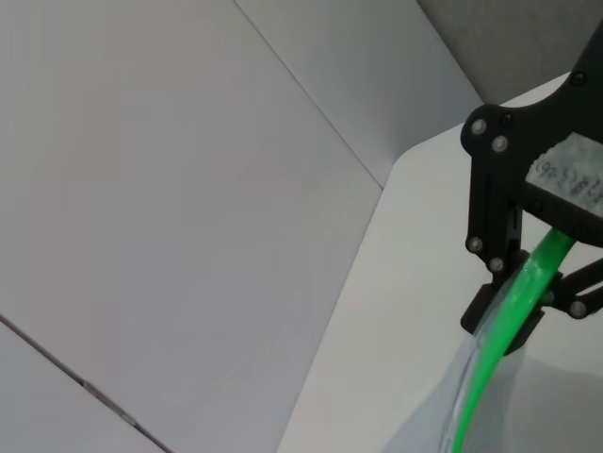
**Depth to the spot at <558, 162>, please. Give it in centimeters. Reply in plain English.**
Approximately 16 cm.

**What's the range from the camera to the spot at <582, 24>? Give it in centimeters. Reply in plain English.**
It's about 79 cm away.

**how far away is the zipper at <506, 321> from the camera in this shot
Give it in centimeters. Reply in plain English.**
The camera is 17 cm from the zipper at <506, 321>.

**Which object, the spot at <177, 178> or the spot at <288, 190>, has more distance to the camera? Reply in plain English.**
The spot at <288, 190> lies farther out.

